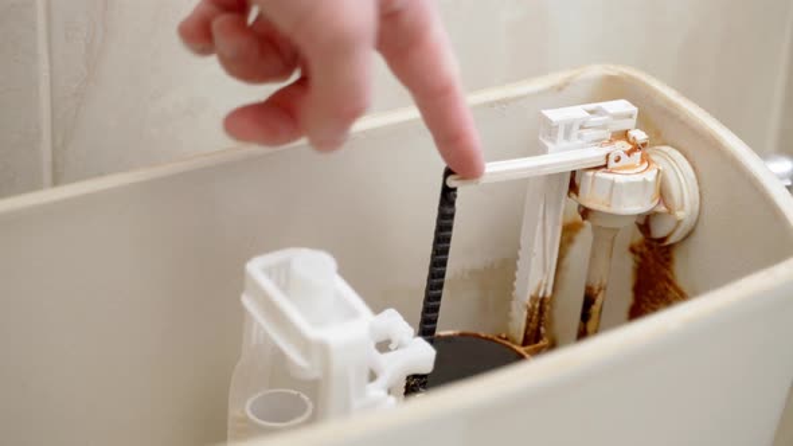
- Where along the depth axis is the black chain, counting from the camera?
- 68.7 cm
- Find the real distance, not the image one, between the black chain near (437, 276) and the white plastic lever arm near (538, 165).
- 6.7 cm
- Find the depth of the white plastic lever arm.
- 69.1 cm
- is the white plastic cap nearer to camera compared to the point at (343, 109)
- No
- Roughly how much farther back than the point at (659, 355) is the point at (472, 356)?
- 15.8 cm
